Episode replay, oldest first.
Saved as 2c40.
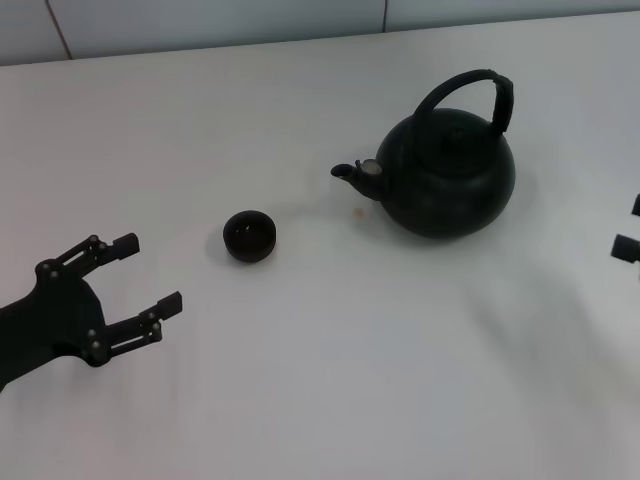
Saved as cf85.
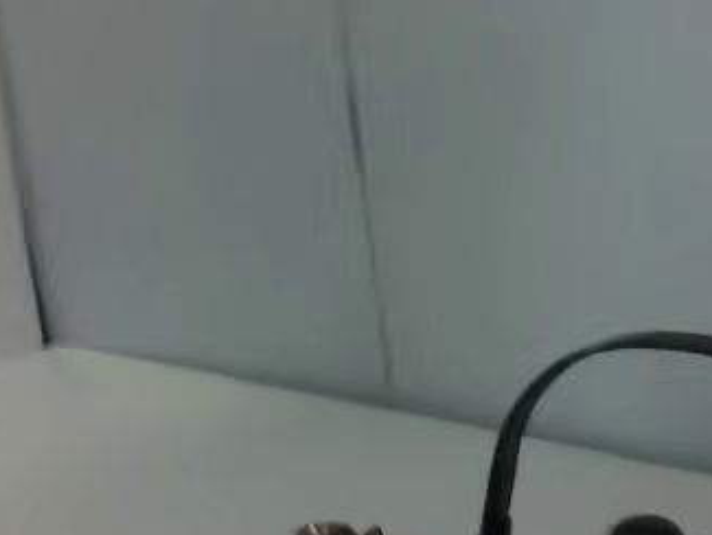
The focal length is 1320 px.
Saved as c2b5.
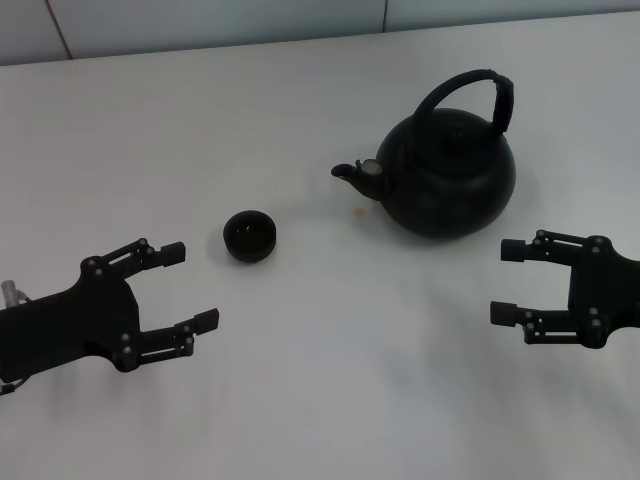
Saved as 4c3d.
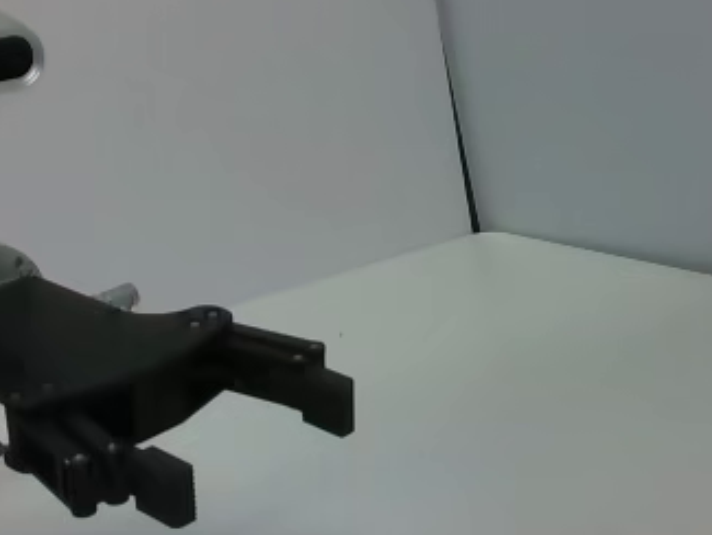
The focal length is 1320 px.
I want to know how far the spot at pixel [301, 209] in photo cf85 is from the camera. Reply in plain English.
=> 0.857 metres.
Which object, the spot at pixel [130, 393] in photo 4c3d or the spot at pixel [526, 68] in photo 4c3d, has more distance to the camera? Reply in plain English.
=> The spot at pixel [526, 68] in photo 4c3d is farther.
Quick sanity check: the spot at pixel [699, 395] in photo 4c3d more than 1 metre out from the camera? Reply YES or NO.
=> NO
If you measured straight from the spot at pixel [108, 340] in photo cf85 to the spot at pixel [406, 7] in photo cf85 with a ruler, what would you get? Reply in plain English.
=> Close to 0.443 metres.
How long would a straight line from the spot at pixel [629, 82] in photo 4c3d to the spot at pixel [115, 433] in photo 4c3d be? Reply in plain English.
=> Around 0.520 metres.
